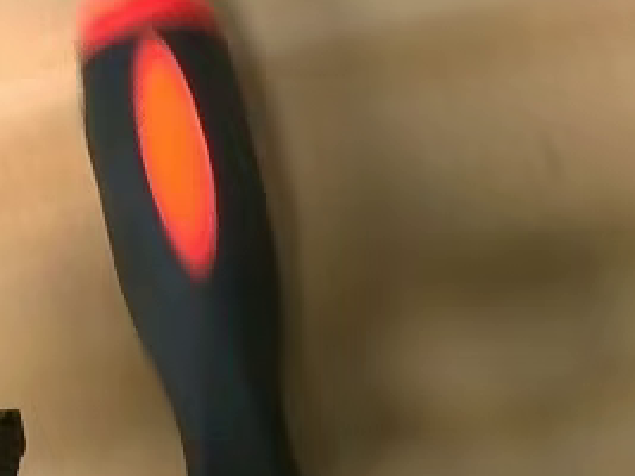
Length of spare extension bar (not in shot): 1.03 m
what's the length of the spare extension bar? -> The spare extension bar is 1.03 m long.
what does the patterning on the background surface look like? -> Blurry tan and brown patches
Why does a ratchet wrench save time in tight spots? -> It lets you swing the handle back without turning the fastener, so you don't have to lift it off and reseat it.
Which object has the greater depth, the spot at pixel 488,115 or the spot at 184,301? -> the spot at pixel 488,115
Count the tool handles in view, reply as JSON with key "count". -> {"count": 1}
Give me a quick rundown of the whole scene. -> A black tool handle with an orange-red oval inset and a red end runs down the left side of the frame, and its lower end is cut off. It's against a blurry tan-brown surface, with a small dark piece at the lower left edge. The right side is empty.
